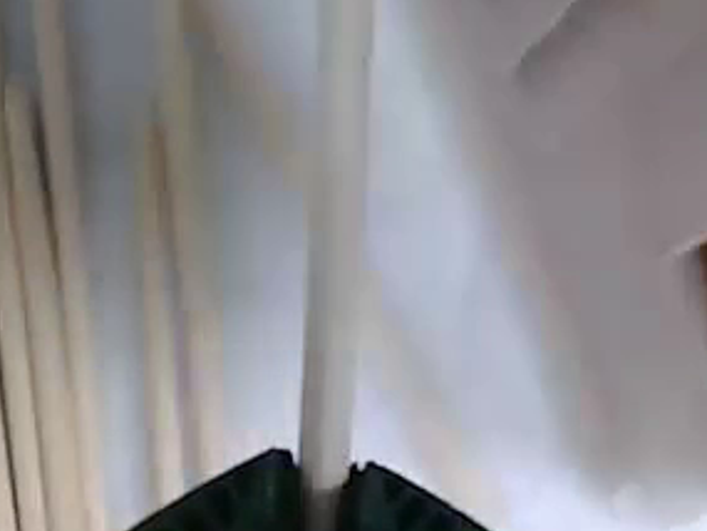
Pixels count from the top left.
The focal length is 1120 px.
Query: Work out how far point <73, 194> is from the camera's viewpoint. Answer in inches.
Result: Approximately 7.8 in
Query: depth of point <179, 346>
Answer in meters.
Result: Approximately 0.198 m
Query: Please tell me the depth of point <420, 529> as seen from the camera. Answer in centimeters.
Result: Approximately 11.9 cm
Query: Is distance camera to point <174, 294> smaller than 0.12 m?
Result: Nope
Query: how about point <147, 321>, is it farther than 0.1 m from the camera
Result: Yep
